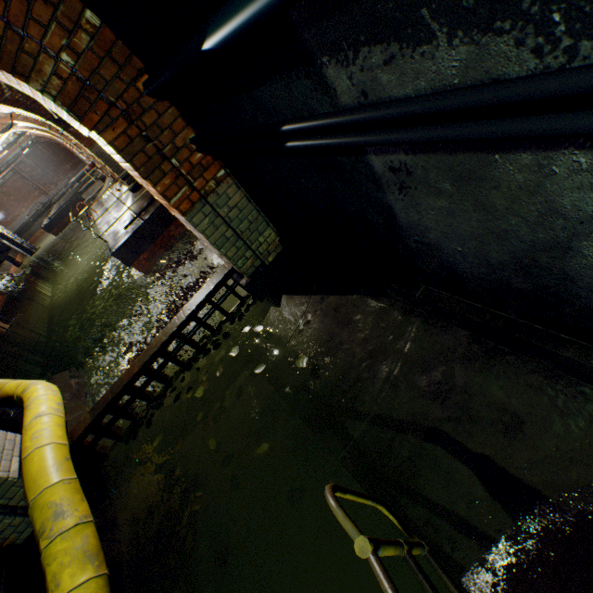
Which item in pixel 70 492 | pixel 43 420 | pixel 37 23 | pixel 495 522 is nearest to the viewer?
pixel 495 522

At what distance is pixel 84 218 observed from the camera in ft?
95.1

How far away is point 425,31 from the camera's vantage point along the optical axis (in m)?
0.90

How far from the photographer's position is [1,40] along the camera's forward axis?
2035mm

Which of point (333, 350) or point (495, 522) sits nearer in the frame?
point (495, 522)

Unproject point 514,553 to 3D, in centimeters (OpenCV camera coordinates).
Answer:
(118, 139, 160)

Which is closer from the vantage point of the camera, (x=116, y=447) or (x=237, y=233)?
(x=237, y=233)

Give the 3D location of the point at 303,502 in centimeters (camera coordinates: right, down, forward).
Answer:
(6, 175, 252)

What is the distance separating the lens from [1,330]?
16.2 meters

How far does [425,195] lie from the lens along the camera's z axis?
4.87 feet

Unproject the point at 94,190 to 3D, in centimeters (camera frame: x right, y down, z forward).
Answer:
(-1503, -791, 2211)

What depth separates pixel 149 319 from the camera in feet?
56.3

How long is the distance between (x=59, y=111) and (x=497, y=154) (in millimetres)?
3315

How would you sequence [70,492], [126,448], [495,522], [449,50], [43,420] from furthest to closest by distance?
[126,448] → [43,420] → [70,492] → [495,522] → [449,50]

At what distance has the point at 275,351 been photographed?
3482mm

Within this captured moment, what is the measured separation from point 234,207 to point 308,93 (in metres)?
1.97

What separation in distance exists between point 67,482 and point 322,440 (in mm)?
2631

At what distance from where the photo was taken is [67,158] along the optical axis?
28.4 metres

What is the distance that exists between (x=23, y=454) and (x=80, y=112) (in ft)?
11.4

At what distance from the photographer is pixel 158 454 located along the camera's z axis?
3.72 metres

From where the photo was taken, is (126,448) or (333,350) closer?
(333,350)

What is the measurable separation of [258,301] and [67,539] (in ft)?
9.73

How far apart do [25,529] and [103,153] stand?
428 inches
